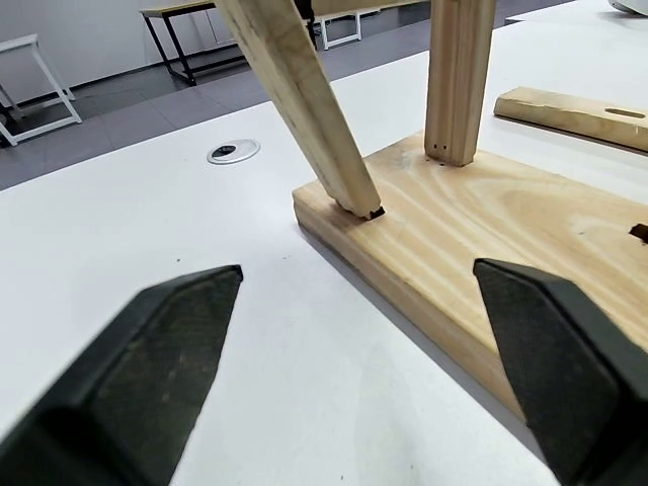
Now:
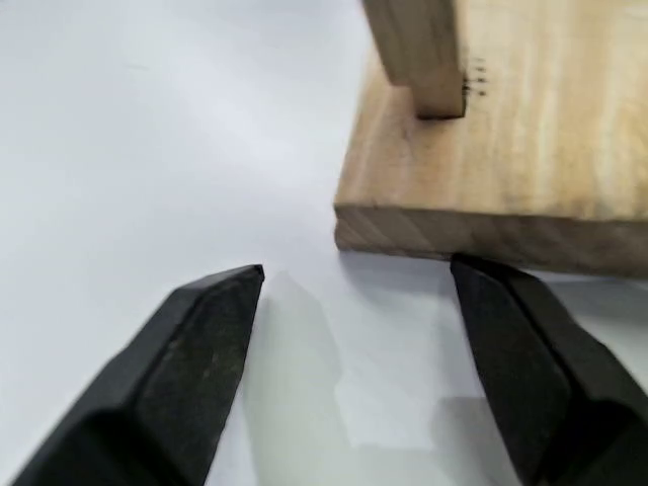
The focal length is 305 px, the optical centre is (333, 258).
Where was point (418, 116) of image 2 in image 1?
moved
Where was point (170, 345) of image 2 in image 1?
on the gripper
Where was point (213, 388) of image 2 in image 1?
on the gripper
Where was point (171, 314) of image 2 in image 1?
on the gripper
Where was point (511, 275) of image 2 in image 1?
on the gripper
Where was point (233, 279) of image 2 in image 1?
on the gripper
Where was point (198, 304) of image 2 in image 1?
on the gripper
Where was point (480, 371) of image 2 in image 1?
on the gripper
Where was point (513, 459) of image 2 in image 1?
on the gripper
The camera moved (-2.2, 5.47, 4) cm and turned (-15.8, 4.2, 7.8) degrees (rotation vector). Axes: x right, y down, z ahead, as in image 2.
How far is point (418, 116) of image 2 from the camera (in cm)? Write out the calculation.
In image 1: it moved, so can't triangulate
Depth by eye ≈ 8.4 cm
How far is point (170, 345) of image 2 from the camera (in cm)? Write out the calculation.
In image 1: it moves with the camera, so can't triangulate
Depth by eye ≈ 5.7 cm
